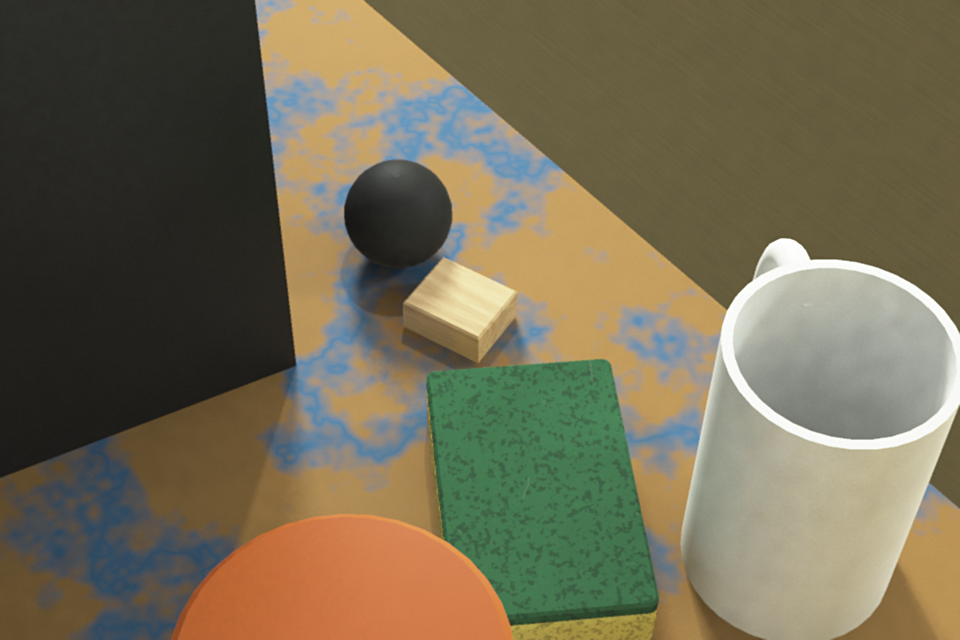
Estimate depth: the sponge @ (544, 497). Measure in inches. Tell me briefly. Maybe 20.0 in.
i need the depth for the block @ (460, 309)
Measure in inches. Tell me briefly. Around 22.5 in.
Who's farther from the camera here, the ball @ (398, 213) or the mug @ (794, 490)? Answer in a sentence. The ball is deeper.
Need the farther of the surface at (735, 288) and the surface at (481, 564) from the camera. Answer in a sentence. That would be the surface at (735, 288).
Looking at this photo, would you say the surface at (773, 317) is nearer to the camera than the surface at (312, 546)? Write 1 for yes and 0 for no. 0
I'd like to know which is nearer the camera: the surface at (540, 413) or the surface at (923, 126). Answer in a sentence. The closer one is the surface at (540, 413).
Is distance camera to the surface at (73, 449) smaller than 13 in? Write 1 for yes and 0 for no. 0
